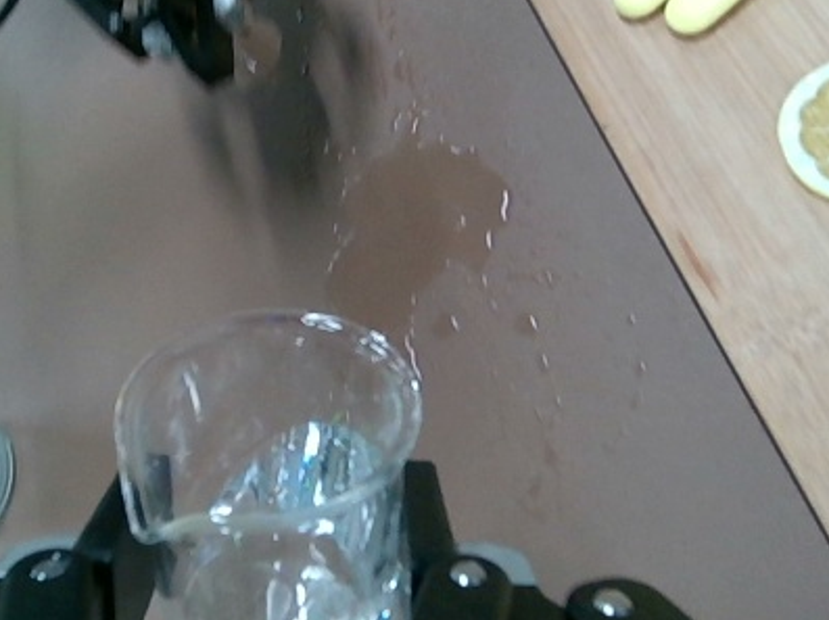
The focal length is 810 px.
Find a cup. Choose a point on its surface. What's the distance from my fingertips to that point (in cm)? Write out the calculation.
Where the fingertips would meet: at (283, 504), depth ≈ 16.4 cm
Cup: at (264, 431), depth ≈ 16.0 cm
Forward = object depth − fingertip depth = 16.0 − 16.4 = -0.4 cm
Right of the fingertips ≈ -0.4 cm
Down from the fingertips ≈ -1.6 cm
Distance = √(forward² + right² + down²) = √((-0.4)² + (-0.4)² + (-1.6)²) = 1.7 cm
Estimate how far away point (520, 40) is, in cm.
40.7
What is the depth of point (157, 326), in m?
0.48
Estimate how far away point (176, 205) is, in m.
0.51
